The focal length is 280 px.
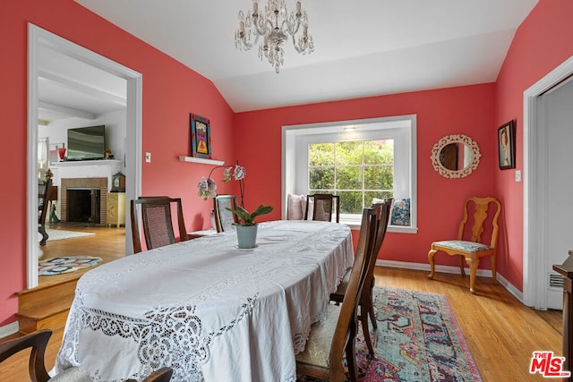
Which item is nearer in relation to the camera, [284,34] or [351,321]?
[351,321]

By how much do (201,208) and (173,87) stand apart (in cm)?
164

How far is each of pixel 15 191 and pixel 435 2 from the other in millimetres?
3725

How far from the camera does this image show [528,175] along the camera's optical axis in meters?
2.50

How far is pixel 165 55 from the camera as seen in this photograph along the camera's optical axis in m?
3.25

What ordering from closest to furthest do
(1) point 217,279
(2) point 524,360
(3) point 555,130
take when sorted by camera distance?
(1) point 217,279 → (2) point 524,360 → (3) point 555,130

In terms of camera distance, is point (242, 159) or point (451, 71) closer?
point (451, 71)

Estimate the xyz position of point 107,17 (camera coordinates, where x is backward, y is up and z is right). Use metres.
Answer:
(-2.58, 1.62, -1.67)

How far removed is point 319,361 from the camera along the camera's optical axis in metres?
1.03

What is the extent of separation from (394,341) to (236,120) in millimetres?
3873

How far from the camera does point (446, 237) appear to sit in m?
3.54

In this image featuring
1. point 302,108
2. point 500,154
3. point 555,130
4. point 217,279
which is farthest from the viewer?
point 302,108

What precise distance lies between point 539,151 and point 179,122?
3799 millimetres

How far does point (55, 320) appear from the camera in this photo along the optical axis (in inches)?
83.5

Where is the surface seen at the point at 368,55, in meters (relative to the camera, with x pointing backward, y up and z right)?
(-3.23, 1.58, 0.96)

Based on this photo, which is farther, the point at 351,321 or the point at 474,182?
the point at 474,182

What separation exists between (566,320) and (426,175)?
2.79m

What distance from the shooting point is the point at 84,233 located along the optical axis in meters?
5.04

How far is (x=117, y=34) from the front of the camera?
270 centimetres

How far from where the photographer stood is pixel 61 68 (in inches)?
144

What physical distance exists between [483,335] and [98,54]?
155 inches

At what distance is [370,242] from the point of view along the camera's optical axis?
44.2 inches

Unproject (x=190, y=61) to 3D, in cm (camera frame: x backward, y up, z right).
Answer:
(-351, 164, -122)
